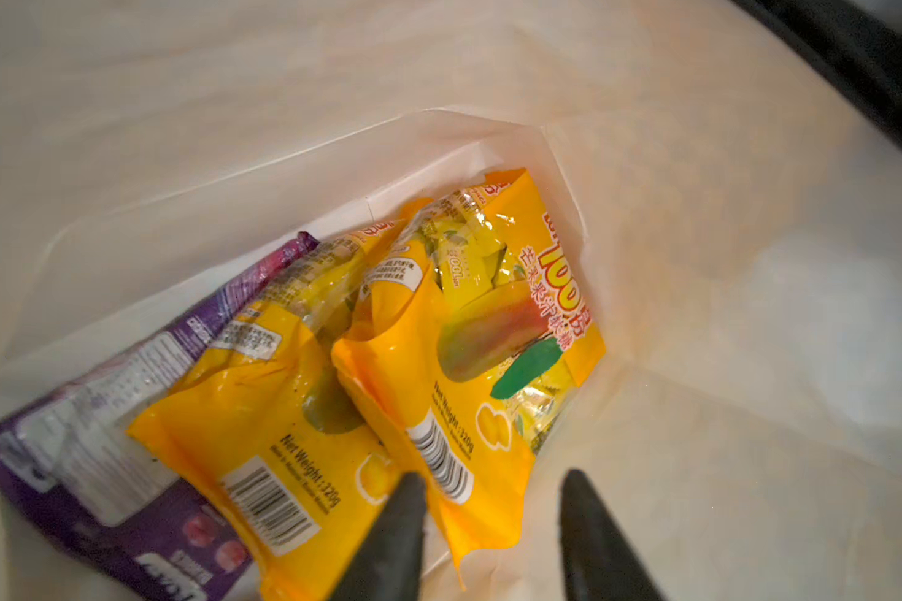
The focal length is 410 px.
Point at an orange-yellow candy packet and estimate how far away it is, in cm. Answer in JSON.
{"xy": [471, 343], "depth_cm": 20.4}
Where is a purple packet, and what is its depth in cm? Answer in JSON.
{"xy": [111, 506], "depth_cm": 15.6}
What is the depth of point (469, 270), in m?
0.205
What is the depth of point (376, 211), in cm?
21.5
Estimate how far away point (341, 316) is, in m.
0.185
